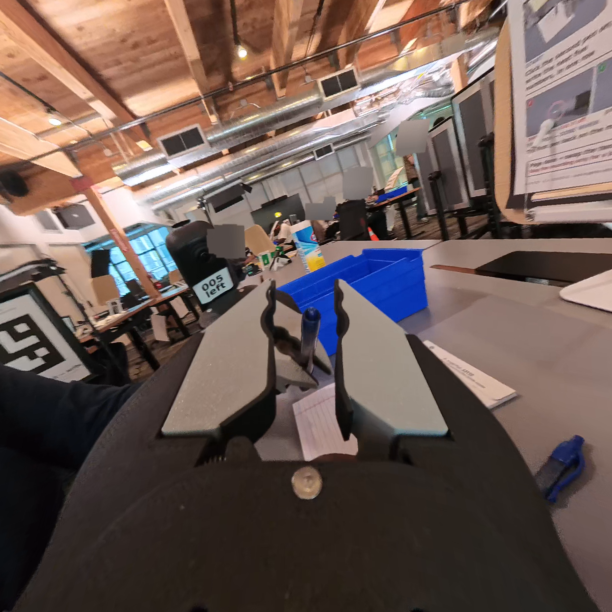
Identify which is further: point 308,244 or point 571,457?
point 308,244

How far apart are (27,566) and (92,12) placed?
4.007 meters

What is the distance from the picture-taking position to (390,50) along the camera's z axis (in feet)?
14.478

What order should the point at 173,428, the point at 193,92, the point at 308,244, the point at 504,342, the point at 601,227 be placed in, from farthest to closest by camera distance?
the point at 193,92 → the point at 601,227 → the point at 308,244 → the point at 504,342 → the point at 173,428

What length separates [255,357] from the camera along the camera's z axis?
0.273 ft

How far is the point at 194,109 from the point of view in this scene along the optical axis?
4087 mm

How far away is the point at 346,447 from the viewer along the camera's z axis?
25.0 centimetres

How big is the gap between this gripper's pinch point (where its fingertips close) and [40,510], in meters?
0.438

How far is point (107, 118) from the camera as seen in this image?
3274 mm

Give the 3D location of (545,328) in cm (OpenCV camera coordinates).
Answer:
(27.5, 2.6, 29.6)

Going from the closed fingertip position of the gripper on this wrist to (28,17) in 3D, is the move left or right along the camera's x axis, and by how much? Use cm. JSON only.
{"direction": "left", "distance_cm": 233.5}

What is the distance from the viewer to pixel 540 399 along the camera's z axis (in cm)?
22.1

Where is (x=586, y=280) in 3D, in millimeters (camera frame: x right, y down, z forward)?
(373, -34, 341)

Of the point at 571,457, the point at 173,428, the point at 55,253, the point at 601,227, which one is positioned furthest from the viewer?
the point at 55,253

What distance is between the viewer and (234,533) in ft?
0.141

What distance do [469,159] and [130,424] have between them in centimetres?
107.4

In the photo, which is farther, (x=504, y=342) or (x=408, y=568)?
(x=504, y=342)

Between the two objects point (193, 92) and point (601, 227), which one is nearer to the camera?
point (601, 227)

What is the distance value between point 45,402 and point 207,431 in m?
0.458

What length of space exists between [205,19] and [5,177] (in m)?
3.589

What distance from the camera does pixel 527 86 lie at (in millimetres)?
277

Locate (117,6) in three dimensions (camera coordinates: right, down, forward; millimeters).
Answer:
(-1755, -2788, 2391)

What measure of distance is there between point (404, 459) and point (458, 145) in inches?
44.25

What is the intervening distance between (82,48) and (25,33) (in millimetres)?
786

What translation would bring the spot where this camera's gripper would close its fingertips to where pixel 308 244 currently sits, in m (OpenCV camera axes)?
(0.011, -0.223, 0.836)

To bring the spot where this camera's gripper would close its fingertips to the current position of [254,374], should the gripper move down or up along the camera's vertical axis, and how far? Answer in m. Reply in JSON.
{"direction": "down", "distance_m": 0.035}

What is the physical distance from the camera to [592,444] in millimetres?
178
